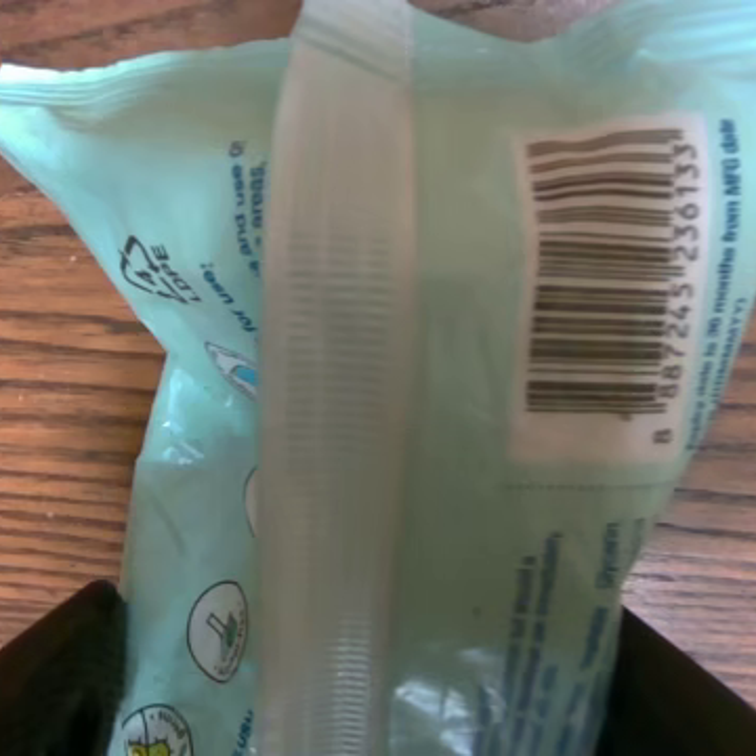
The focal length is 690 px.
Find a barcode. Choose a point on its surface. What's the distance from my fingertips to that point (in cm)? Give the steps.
Where the fingertips would meet: pixel (333, 620), depth ≈ 9.5 cm
Barcode: pixel (616, 181), depth ≈ 6.2 cm
Ahead = object depth - fingertip depth = 6.2 - 9.5 = -3.3 cm
Right of the fingertips ≈ 2.6 cm
Down from the fingertips ≈ -5.2 cm
Distance = √(ahead² + right² + down²) = √((-3.3)² + 2.6² + (-5.2)²) = 6.7 cm
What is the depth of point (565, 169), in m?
0.063
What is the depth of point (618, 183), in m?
0.062
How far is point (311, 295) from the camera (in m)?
0.063
